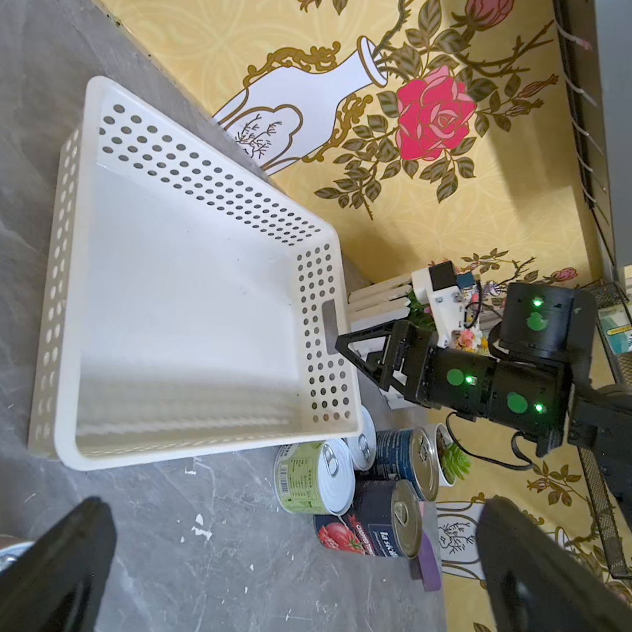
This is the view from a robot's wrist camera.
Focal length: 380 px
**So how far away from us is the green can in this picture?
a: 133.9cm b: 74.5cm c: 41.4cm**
c

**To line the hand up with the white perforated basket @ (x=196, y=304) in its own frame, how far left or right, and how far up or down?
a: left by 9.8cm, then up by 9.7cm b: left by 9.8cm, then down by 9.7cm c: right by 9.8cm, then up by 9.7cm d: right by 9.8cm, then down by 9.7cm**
b

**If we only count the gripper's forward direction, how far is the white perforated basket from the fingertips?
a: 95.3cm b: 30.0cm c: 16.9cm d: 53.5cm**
b

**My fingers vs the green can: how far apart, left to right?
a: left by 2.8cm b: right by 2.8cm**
b

